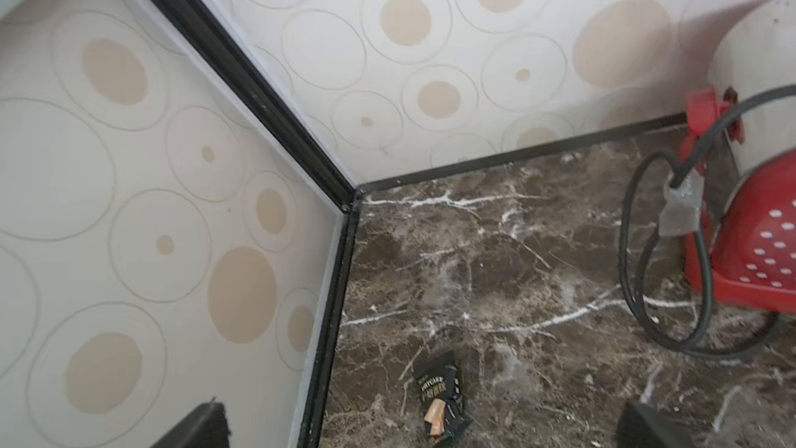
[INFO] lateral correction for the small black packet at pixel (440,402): Right.
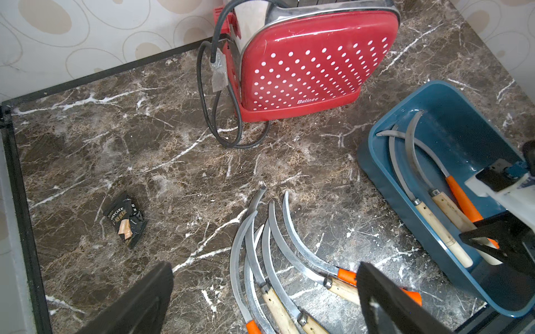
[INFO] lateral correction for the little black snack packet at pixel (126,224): Left.
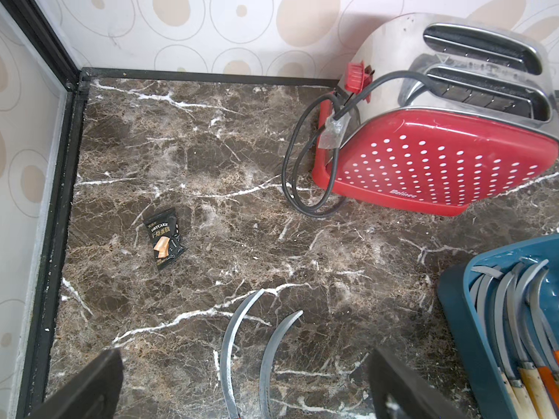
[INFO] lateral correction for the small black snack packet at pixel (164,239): Left.
